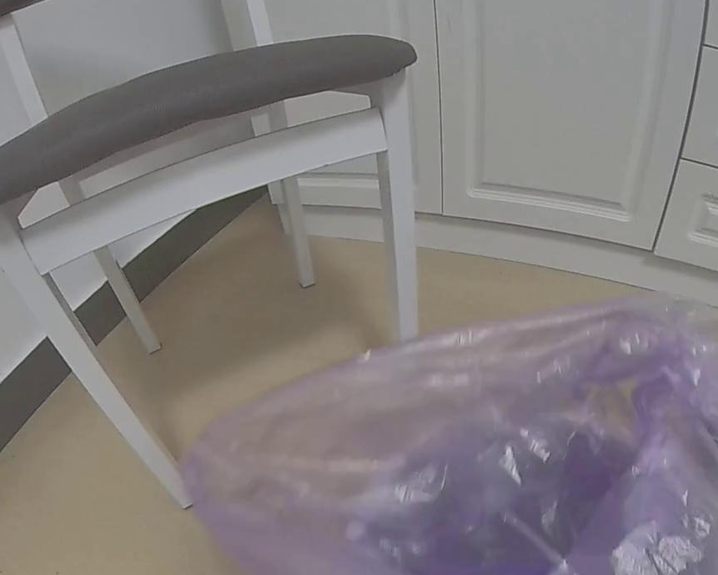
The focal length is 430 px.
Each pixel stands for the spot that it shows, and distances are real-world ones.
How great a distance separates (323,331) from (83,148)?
19.89 inches

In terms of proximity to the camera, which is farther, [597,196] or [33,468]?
[597,196]

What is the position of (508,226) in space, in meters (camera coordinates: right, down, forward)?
(0.286, -0.125, 0.838)

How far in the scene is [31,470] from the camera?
555 mm

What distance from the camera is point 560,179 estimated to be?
736 mm

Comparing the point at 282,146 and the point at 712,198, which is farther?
the point at 712,198

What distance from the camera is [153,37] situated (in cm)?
89.1

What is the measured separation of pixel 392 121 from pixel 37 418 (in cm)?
76.6

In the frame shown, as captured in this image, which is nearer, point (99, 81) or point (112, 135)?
point (112, 135)

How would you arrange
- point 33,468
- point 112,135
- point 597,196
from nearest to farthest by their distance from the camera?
1. point 112,135
2. point 33,468
3. point 597,196

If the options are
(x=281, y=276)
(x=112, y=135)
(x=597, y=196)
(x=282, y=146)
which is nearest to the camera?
(x=112, y=135)

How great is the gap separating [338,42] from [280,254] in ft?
2.181

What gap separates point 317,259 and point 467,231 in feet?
1.036

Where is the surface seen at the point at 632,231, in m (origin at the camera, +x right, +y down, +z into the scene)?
(0.483, -0.123, 0.721)

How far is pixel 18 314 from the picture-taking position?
0.670m

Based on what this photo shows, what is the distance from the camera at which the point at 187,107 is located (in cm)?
30.3

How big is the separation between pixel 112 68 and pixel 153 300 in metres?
0.504

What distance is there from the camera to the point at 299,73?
330 mm

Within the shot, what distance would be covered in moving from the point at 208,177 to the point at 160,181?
0.126 ft

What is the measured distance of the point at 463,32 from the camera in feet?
2.203

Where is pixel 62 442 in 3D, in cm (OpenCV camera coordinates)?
(-50.4, 23.2, 59.8)

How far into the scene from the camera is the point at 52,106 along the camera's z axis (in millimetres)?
713

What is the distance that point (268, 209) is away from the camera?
1211 mm
